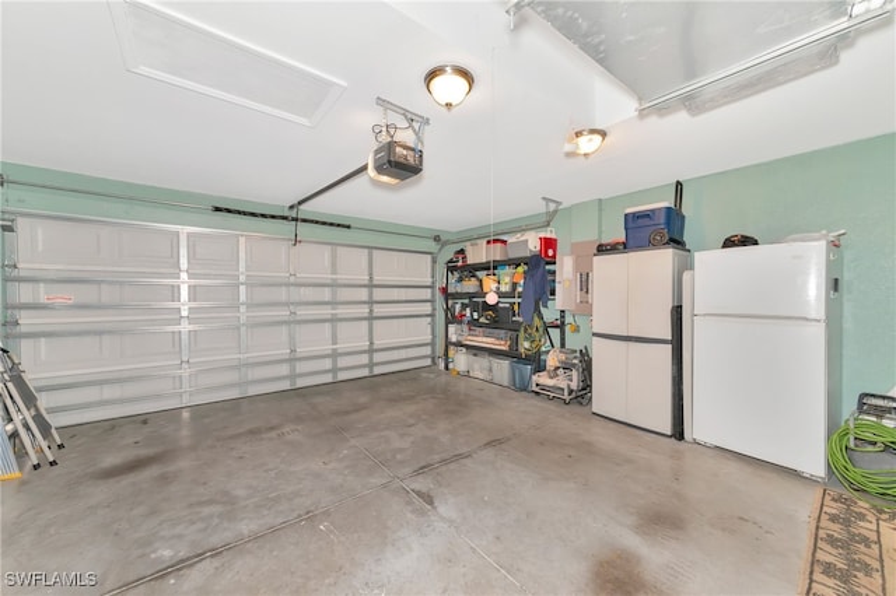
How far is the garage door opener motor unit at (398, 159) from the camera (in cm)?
234.2
